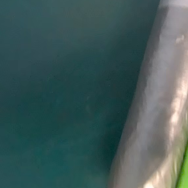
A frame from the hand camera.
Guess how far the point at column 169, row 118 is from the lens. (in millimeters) 125 millimeters
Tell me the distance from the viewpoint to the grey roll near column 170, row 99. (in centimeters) 12.4 centimeters
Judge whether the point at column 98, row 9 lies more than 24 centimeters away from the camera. No
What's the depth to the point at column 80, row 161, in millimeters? 184 millimeters
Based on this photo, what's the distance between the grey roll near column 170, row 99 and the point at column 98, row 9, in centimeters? 9.0 centimeters
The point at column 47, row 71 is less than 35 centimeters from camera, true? Yes
